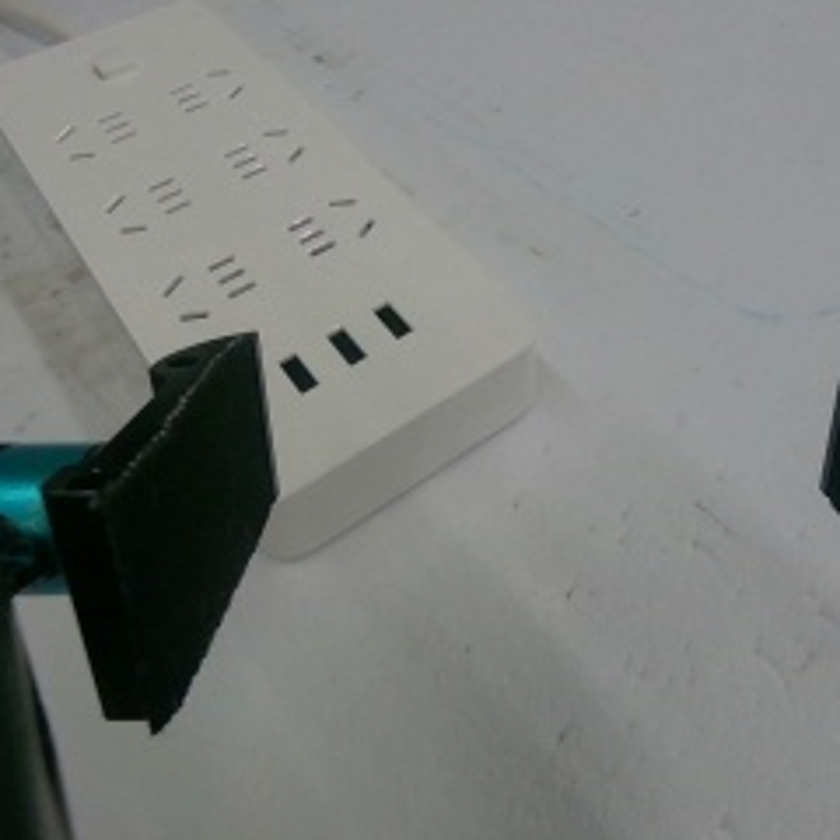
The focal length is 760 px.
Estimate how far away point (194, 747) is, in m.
0.167
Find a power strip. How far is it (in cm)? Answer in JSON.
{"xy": [239, 225], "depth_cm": 21.8}
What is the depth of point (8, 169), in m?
0.280
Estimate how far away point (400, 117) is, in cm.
29.4
